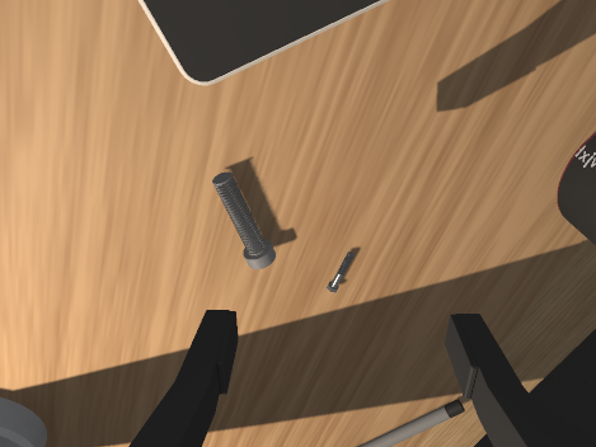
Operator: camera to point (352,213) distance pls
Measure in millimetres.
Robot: 240 mm
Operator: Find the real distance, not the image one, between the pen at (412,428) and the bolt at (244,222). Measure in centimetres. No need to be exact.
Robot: 25 cm
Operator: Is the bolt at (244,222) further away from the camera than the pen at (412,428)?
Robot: no
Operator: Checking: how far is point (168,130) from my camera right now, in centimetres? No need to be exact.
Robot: 20 cm
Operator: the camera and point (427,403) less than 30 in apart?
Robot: yes
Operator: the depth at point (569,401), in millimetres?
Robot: 2356 mm
